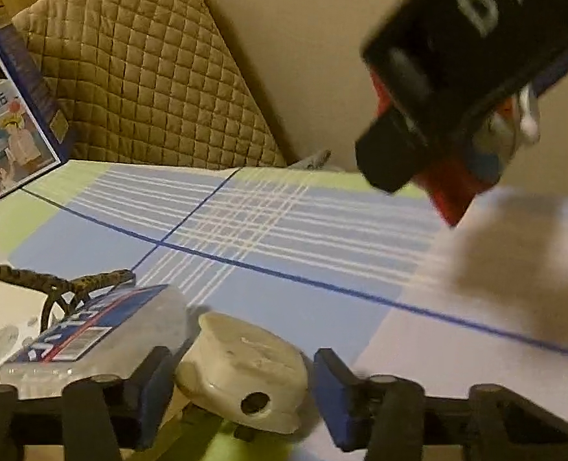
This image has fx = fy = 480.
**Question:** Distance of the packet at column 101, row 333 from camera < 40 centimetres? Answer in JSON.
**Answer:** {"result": true}

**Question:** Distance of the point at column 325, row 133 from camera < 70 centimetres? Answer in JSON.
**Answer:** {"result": false}

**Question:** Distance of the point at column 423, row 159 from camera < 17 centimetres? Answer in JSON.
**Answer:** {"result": true}

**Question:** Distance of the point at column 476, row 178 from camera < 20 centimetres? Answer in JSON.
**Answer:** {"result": true}

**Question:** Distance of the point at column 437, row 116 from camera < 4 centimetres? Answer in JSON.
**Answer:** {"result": false}

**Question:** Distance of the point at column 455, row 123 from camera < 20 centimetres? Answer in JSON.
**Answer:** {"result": true}

